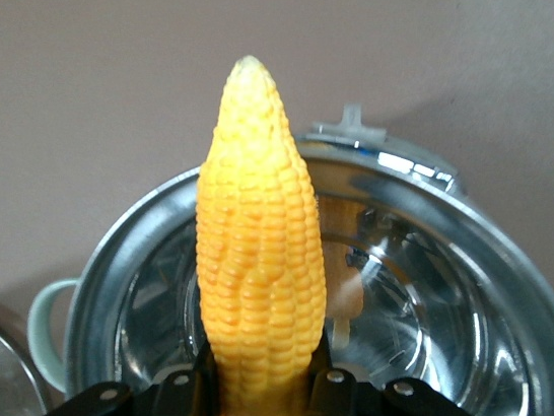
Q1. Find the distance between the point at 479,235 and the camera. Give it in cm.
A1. 14.8 centimeters.

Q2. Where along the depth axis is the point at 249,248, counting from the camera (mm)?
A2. 124 millimeters.

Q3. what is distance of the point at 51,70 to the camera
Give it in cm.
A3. 34.0 centimeters.

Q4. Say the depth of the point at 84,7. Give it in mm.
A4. 323 millimeters.

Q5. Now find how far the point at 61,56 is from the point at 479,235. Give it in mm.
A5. 349 millimeters.

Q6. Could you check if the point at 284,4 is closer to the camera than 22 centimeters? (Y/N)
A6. N.

